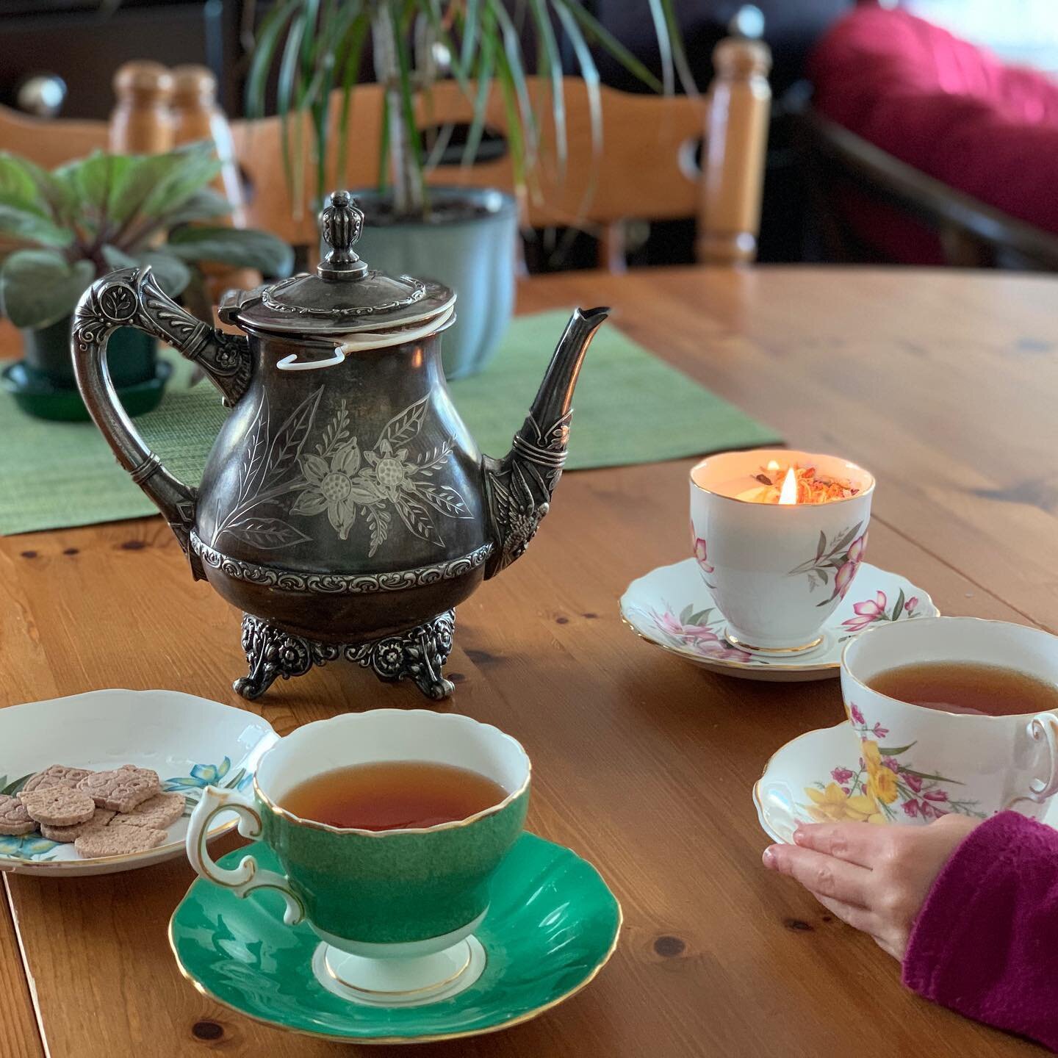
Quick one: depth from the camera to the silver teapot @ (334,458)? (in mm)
It's about 892 millimetres away.

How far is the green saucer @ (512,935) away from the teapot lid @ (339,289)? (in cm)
Straight line: 28.0 centimetres.

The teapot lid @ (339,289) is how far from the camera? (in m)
It's about 0.897 metres away.

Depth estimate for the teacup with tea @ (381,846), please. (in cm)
That's 73.1 centimetres.

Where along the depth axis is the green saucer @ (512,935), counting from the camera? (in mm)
781 millimetres or so.

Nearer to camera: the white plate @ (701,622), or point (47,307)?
The white plate @ (701,622) is nearer.

